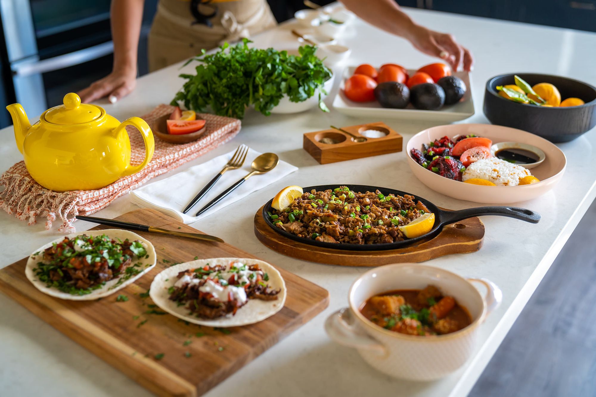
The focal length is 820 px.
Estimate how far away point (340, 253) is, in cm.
108.7
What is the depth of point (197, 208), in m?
1.215
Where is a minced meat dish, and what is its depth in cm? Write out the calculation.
Pixel: (348, 216)
Edge pixels: (270, 217), (429, 211)
Size in the image = √((429 − 270)² + (217 − 211)²) = 159 px
Actual size ≈ 21.9 cm
Depth = focal length × actual size / size in the image = 820 × 21.9 / 159 = 112.9 cm
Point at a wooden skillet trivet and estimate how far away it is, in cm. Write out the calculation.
Pixel: (415, 252)
Edge pixels: (265, 245), (481, 245)
Size in the image = 481 − 265 = 216 px
Actual size ≈ 29.0 cm
Depth = focal length × actual size / size in the image = 820 × 29.0 / 216 = 110.1 cm
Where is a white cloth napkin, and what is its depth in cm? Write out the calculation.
Pixel: (197, 179)
Edge pixels: (133, 202), (296, 167)
Size in the image = √((296 − 133)² + (202 − 167)²) = 167 px
Actual size ≈ 25.5 cm
Depth = focal length × actual size / size in the image = 820 × 25.5 / 167 = 125.2 cm
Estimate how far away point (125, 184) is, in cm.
124.8
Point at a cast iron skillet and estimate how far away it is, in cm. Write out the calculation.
Pixel: (432, 207)
Edge pixels: (267, 224), (539, 214)
Size in the image = √((539 − 267)² + (224 − 214)²) = 272 px
Actual size ≈ 37.6 cm
Depth = focal length × actual size / size in the image = 820 × 37.6 / 272 = 113.4 cm
